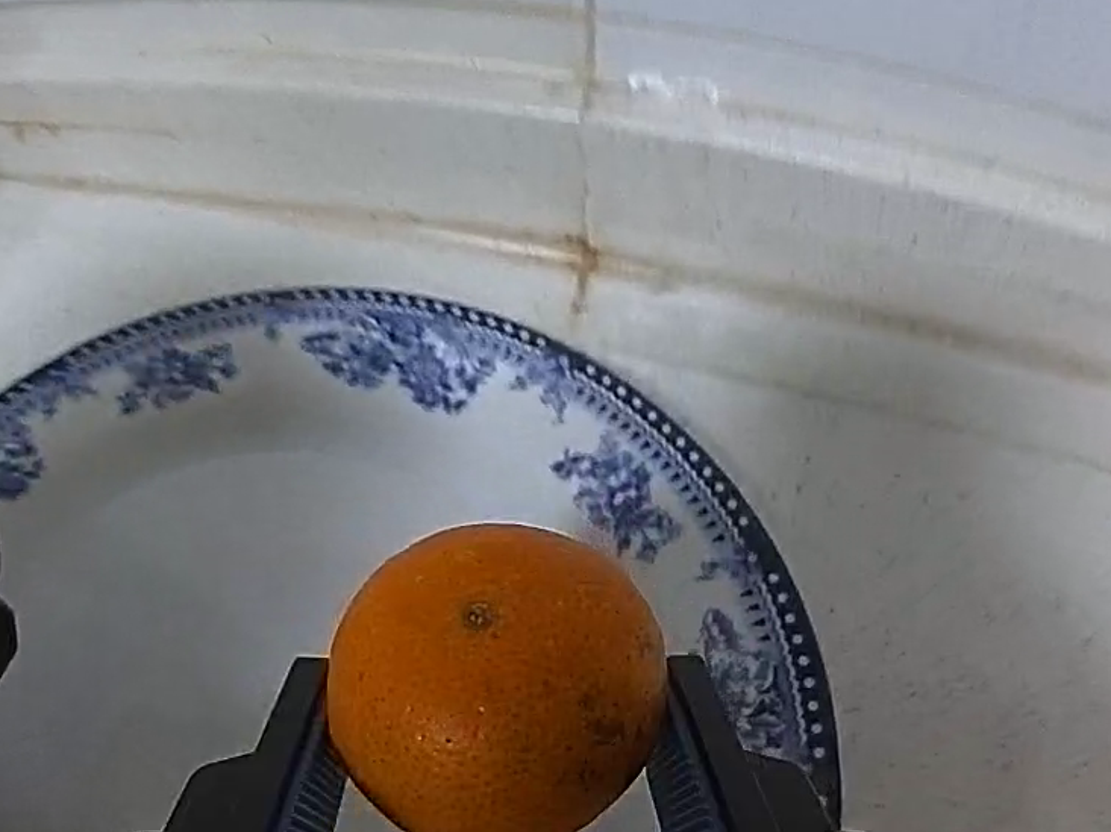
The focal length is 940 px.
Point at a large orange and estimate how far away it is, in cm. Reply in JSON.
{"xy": [494, 663], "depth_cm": 9.6}
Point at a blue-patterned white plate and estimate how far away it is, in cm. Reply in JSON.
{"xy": [199, 478], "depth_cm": 19.9}
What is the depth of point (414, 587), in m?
0.105
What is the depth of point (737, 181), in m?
0.201
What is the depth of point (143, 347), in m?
0.213
